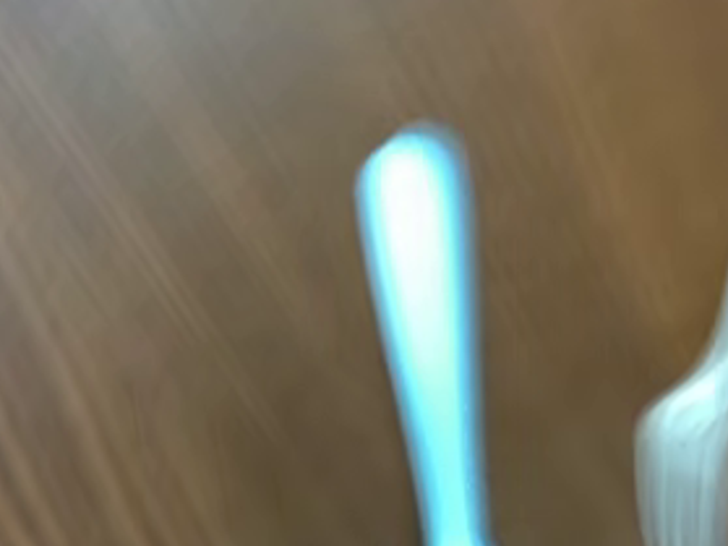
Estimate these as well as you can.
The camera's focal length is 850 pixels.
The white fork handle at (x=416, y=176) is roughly 2.3cm across.
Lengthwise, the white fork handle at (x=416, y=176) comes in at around 10.6cm.
